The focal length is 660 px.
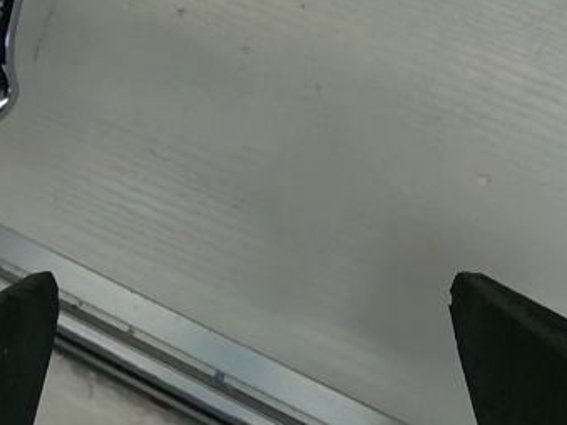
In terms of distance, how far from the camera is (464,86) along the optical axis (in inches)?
9.35

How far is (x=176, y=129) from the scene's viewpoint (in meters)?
0.263

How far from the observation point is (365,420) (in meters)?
0.252

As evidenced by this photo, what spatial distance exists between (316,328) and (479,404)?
123 millimetres

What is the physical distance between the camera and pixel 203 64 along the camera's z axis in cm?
25.9

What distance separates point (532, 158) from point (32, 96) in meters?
0.203

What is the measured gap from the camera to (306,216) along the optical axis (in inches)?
9.96

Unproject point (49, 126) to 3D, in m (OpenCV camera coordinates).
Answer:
(-0.100, -0.037, 0.276)

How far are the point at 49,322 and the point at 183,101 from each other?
0.137 m

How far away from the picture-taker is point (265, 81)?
0.254 meters

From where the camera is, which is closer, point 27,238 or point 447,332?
point 447,332

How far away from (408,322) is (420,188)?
5.0cm

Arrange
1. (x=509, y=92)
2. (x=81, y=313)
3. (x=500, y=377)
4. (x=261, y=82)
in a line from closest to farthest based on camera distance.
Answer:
(x=500, y=377)
(x=509, y=92)
(x=261, y=82)
(x=81, y=313)

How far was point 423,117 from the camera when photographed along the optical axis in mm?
241

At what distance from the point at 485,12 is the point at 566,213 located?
0.250 feet

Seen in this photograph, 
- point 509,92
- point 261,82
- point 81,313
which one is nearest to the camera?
point 509,92

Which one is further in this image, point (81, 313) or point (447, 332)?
point (81, 313)

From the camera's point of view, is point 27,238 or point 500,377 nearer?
point 500,377

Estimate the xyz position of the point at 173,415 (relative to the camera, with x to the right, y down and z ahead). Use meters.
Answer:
(-0.045, 0.082, 0.268)

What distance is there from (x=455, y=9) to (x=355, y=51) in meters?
0.039

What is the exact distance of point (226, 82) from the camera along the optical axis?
0.844 ft

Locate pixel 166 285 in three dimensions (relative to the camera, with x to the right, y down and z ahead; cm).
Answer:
(-4.8, 2.9, 26.8)

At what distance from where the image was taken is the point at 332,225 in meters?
0.251
